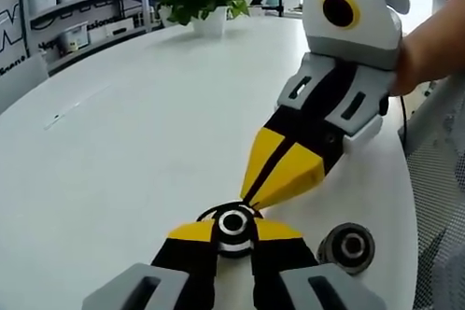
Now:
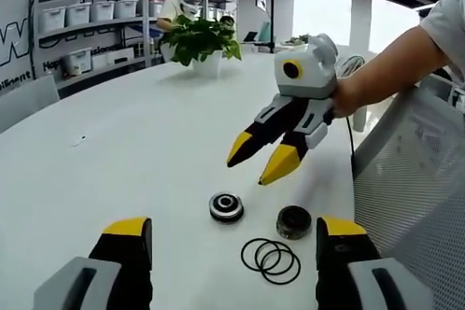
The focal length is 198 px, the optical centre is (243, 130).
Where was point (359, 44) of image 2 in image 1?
hidden
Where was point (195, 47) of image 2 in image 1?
[194, 4]
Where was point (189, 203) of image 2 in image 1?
[173, 216]
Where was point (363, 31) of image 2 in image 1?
hidden
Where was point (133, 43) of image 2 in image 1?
[132, 13]
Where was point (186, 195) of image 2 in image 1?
[169, 202]
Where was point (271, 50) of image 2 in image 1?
[280, 14]
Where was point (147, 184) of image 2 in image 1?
[116, 181]
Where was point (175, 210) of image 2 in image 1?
[151, 229]
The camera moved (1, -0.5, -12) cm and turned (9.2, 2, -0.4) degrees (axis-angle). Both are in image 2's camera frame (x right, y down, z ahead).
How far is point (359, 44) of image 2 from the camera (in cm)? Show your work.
Match in image 1: hidden, so can't triangulate
Estimated depth: about 424.4 cm
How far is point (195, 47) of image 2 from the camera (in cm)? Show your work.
Match in image 1: (194, 4)
Lens distortion: too large to triangulate
Estimated depth: about 79.5 cm
